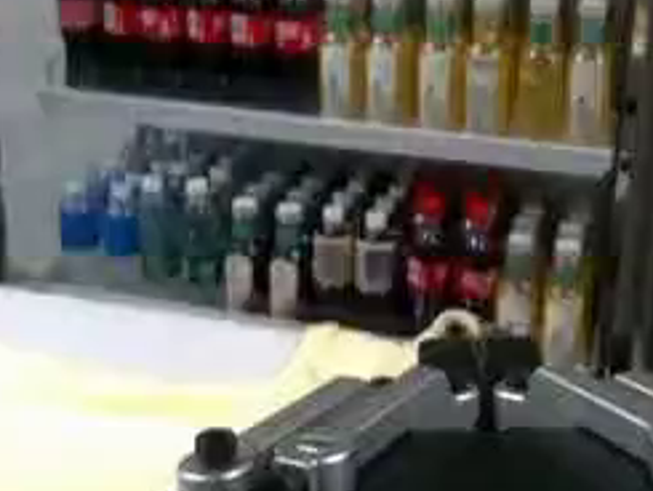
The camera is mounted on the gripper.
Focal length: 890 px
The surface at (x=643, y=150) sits 3.6 feet from the camera.
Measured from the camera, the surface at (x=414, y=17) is 4.2 feet away.
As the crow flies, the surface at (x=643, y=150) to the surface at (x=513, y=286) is 1.0 feet.
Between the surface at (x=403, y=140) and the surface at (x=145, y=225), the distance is 1.5 feet.
